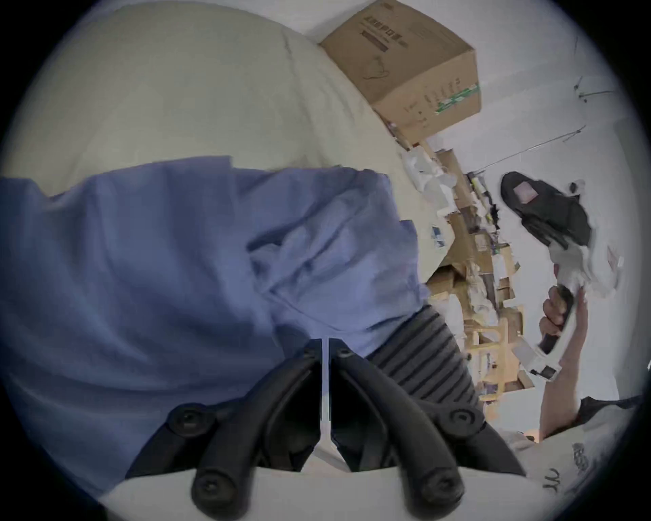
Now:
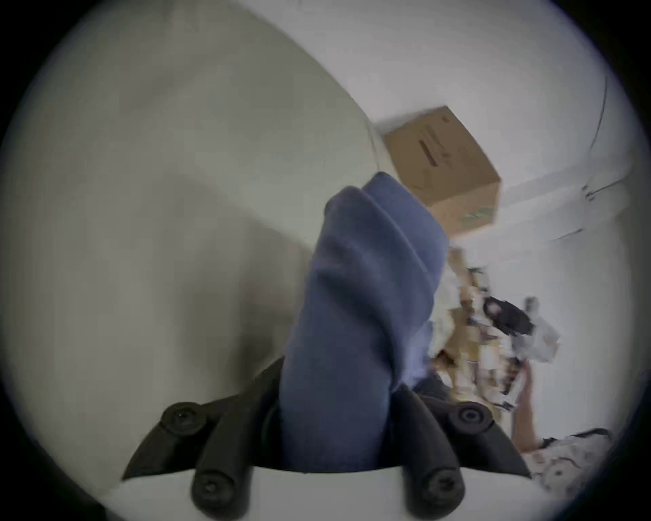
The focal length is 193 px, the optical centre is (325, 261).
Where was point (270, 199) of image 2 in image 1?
out of view
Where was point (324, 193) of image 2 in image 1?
out of view
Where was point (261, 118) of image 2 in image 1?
out of view
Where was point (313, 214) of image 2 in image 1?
out of view
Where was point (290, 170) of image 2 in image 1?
out of view
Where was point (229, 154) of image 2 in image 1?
out of view
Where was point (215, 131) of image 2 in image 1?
out of view
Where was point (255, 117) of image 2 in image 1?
out of view
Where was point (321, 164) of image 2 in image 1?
out of view
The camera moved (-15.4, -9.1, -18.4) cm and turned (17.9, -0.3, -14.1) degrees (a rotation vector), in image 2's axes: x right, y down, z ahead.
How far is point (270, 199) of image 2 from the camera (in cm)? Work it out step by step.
Same point in image 1: out of view, so can't triangulate
Depth by eye ≈ 18.7 cm
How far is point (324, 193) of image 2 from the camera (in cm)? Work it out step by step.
Same point in image 1: out of view, so can't triangulate
Depth by eye ≈ 27.6 cm
